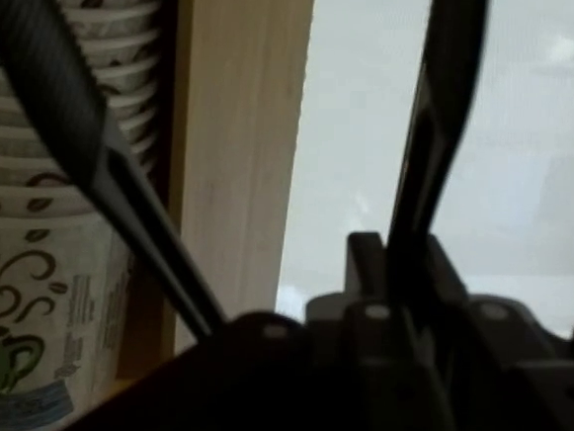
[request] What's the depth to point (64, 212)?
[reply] 9.4 in
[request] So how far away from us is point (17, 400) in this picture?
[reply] 10.9 in
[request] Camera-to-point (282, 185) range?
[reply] 12.9 in
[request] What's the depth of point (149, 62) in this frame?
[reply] 9.4 in
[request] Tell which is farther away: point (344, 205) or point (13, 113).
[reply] point (344, 205)
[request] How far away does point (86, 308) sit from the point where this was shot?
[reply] 10.4 in
